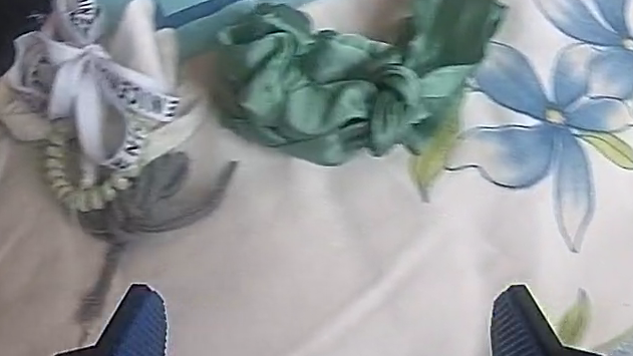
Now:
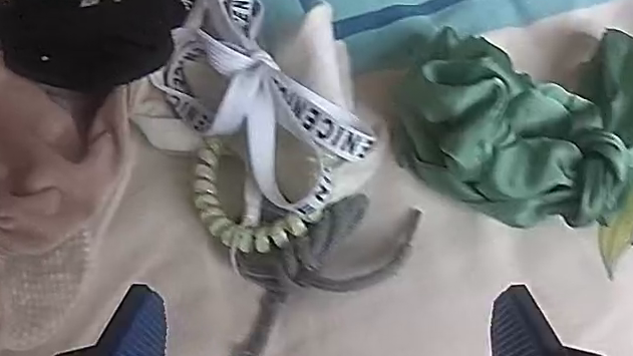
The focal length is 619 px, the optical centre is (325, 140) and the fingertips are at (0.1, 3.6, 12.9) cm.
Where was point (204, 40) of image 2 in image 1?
[44, 42]
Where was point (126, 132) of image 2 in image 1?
out of view
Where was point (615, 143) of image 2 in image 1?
[403, 74]
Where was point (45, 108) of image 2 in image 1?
out of view
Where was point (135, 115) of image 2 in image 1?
[1, 115]
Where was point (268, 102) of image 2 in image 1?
[91, 82]
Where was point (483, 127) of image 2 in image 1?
[268, 75]
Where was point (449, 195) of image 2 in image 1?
[263, 144]
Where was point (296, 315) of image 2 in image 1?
[132, 262]
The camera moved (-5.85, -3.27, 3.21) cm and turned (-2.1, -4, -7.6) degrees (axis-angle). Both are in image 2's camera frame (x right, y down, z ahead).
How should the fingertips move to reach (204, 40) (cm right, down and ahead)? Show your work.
Match in image 1: (44, 42)
Lens distortion: too large to triangulate
Depth: about 24.3 cm
Right of the camera: about -4.9 cm
Down from the camera: about -4.0 cm
Offset = (right, down, depth) - fingertips = (-4.9, -4.0, 24.3) - (0.1, 3.6, 12.9) = (-5.0, -7.6, 11.4) cm
Would the fingertips close on that exact spot? no
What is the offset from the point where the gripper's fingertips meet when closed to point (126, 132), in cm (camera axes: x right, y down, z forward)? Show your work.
Match in image 1: out of view, so can't triangulate
Depth: about 24.1 cm
Right of the camera: about -8.0 cm
Down from the camera: about -0.3 cm
Offset = (right, down, depth) - fingertips = (-8.0, -0.3, 24.1) - (0.1, 3.6, 12.9) = (-8.1, -3.9, 11.2) cm
Would the fingertips close on that exact spot? no
